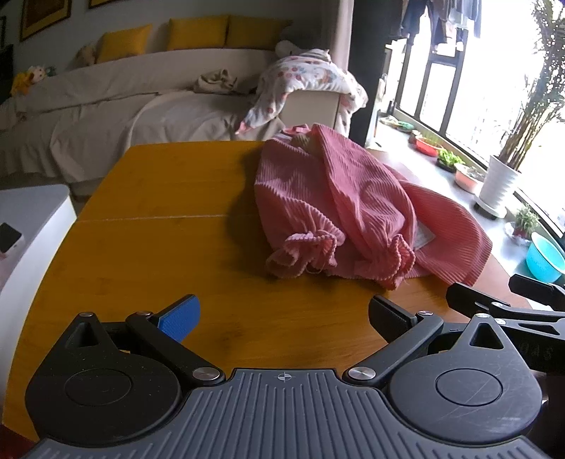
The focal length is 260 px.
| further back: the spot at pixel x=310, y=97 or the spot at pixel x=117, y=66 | the spot at pixel x=117, y=66 |
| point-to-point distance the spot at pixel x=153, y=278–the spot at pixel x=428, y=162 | 261.6 centimetres |
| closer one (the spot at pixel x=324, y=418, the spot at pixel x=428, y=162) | the spot at pixel x=324, y=418 |
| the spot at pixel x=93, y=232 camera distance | 25.3 centimetres |
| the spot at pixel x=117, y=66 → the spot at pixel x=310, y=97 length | 134.8 centimetres |
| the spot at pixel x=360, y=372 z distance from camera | 6.4 centimetres |
